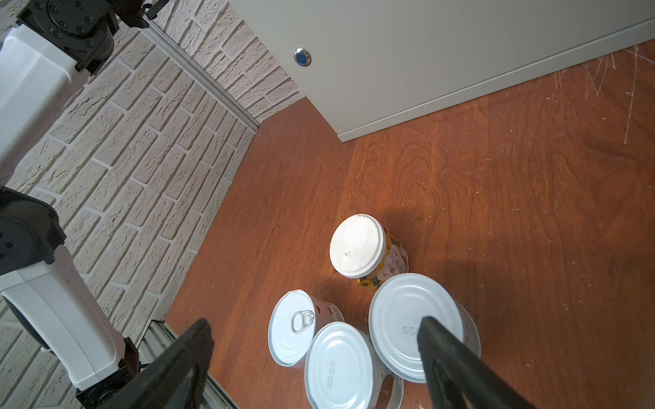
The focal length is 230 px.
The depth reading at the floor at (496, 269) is 21.7 centimeters.
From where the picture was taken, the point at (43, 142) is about 55.4 centimeters away.
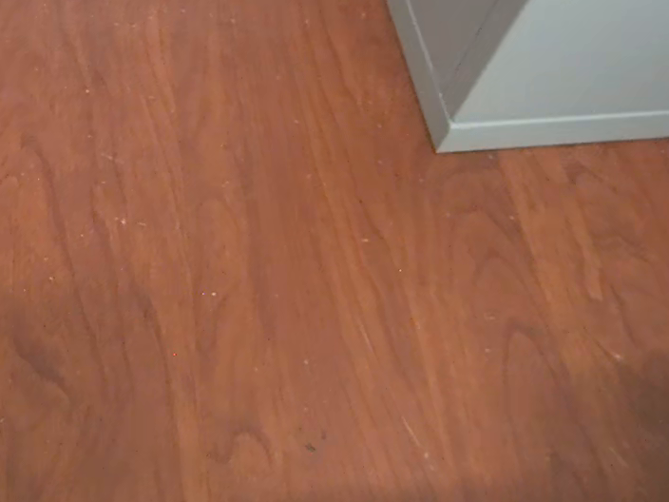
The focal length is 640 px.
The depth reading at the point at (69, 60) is 34.5 centimeters.
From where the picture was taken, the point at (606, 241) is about 37.5 centimeters away.
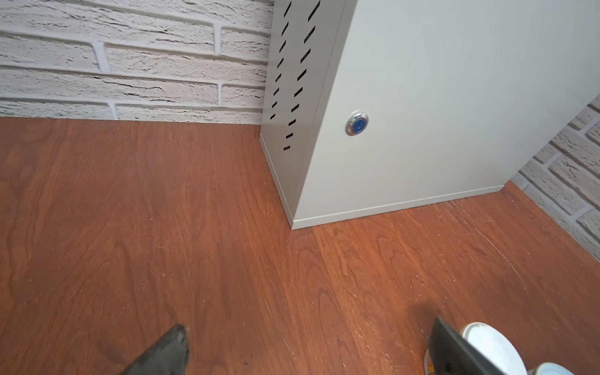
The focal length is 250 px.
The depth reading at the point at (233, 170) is 43.0 centimeters.
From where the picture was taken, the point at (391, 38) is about 21.5 centimeters away.
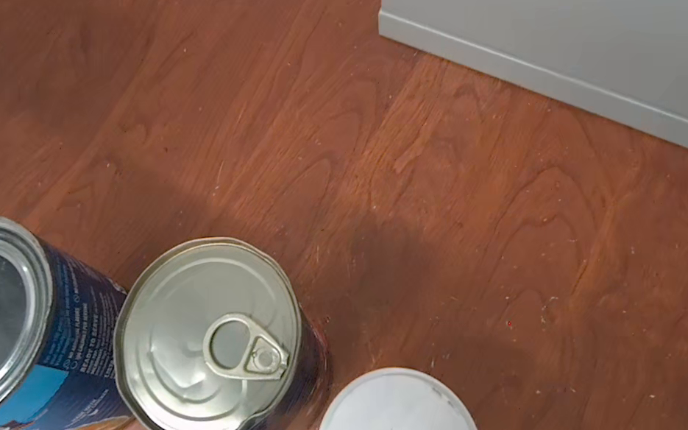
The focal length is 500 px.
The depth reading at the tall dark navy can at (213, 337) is 18.3 centimeters.
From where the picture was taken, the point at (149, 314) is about 19.0 centimeters away.
